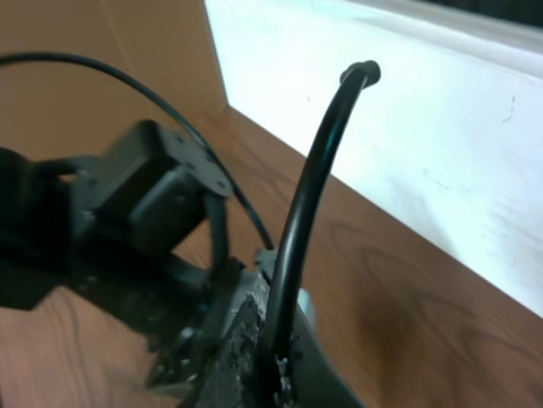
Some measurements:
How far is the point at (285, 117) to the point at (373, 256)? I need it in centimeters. about 38.5 centimeters
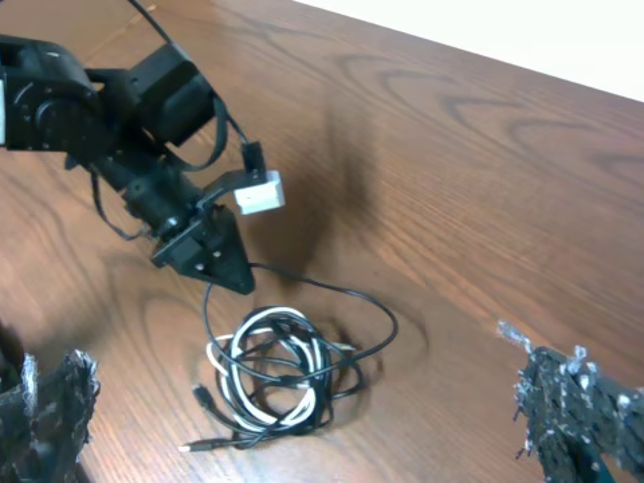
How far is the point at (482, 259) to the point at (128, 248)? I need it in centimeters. about 45.7 centimeters
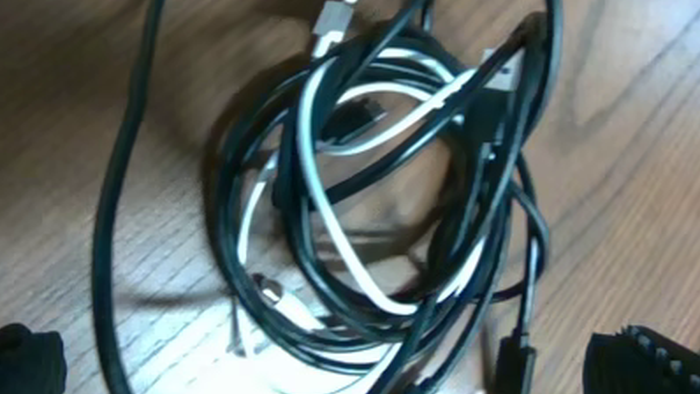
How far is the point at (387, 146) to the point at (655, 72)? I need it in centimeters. about 17.2 centimeters
